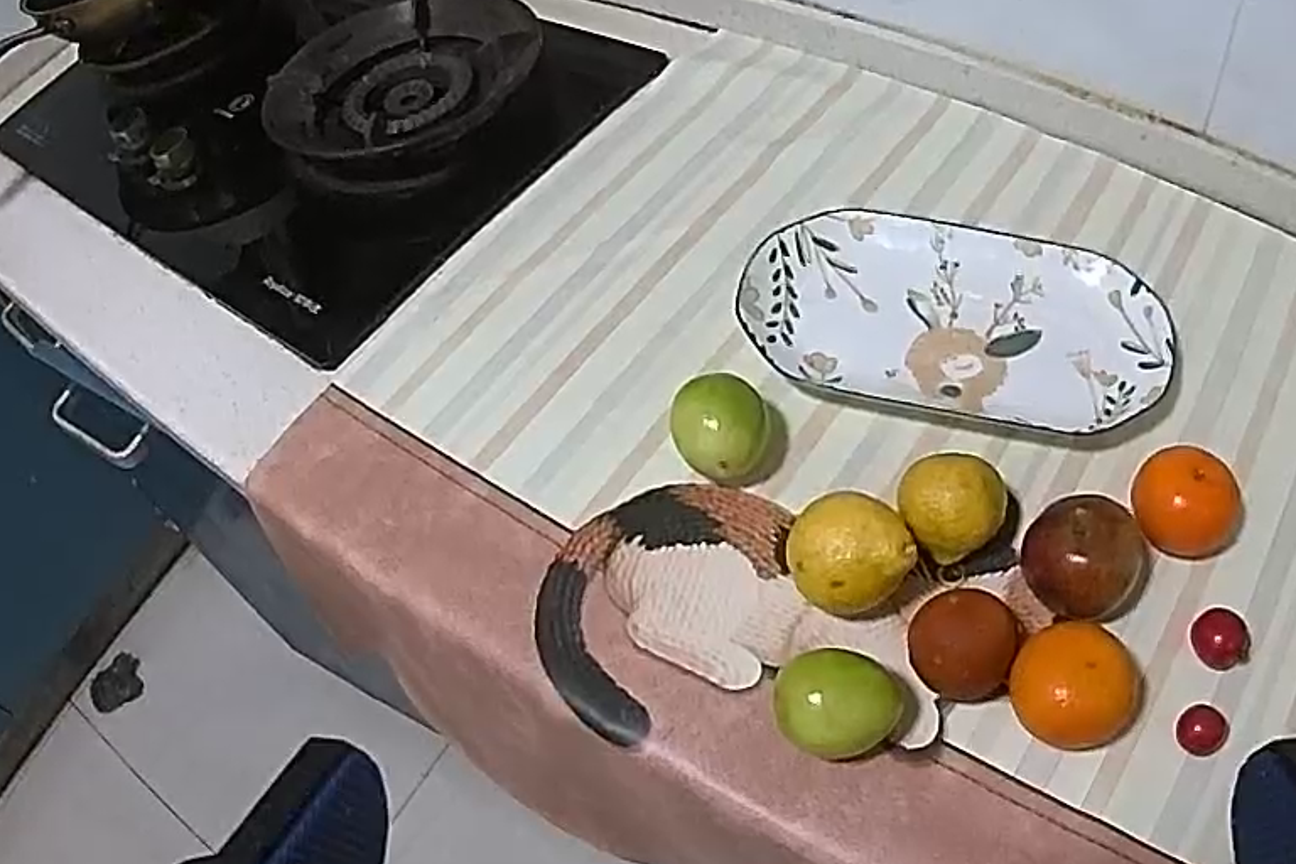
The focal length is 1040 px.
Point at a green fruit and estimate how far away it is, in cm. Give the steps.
Location: (839, 701)
Endpoints: (773, 703), (905, 703)
Apparent size = 905 − 773 = 132 px
Real size ≈ 6.2 cm
Depth = focal length × real size ÷ apparent size = 1040 × 6.2 ÷ 132 = 48.8 cm
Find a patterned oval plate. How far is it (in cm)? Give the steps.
Location: (876, 306)
Endpoints: (739, 282), (1175, 359)
Apparent size = √((1175 − 739)² + (359 − 282)²) = 443 px
Real size ≈ 27.5 cm
Depth = focal length × real size ÷ apparent size = 1040 × 27.5 ÷ 443 = 64.6 cm
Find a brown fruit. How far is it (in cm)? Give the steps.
Location: (1082, 549)
Endpoints: (1042, 599), (1130, 511)
Apparent size = √((1130 − 1042)² + (599 − 511)²) = 124 px
Real size ≈ 6.4 cm
Depth = focal length × real size ÷ apparent size = 1040 × 6.4 ÷ 124 = 53.7 cm
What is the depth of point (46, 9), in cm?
77.9
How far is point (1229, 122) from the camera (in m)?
0.681
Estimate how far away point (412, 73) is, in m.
0.803
